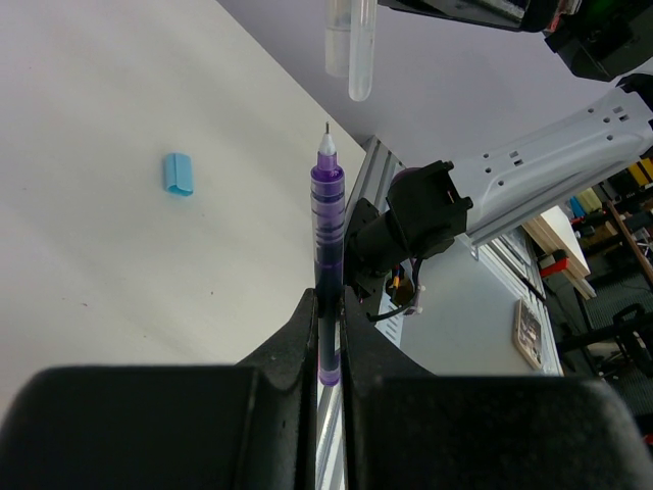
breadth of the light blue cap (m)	0.023
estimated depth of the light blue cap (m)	0.364
